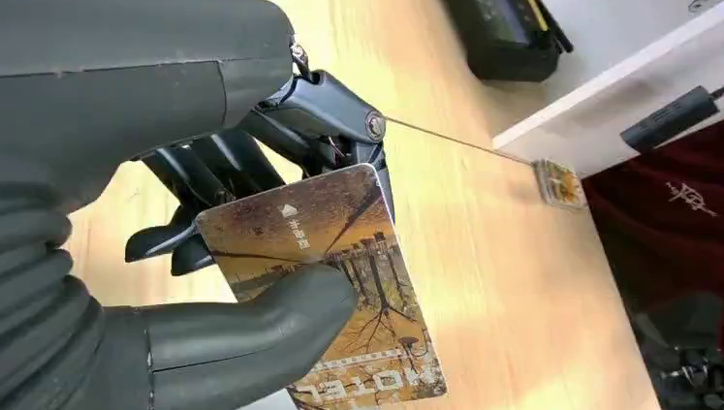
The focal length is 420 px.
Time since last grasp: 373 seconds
(1) Looking at this photo, what's the depth of the spot at (x=494, y=43)?
Solution: 15.5 inches.
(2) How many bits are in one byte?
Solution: Eight bits
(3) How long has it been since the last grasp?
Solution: 373 seconds
(4) How much distance separates the camera from the spot at (x=531, y=57)?
Solution: 16.5 inches.
(5) Range to the spot at (x=505, y=18)?
Solution: 16.1 inches.
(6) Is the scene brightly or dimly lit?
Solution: Brightly lit
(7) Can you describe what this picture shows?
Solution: A black robotic hand holds a hotel card with a picture of trees on it above a light wooden table, with a few dark objects and a dark red cloth in the background.
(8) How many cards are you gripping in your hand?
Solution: One card
(9) What's the spatial distance between the spot at (x=692, y=103) and the spot at (x=505, y=18)?
Solution: 7.3 inches.
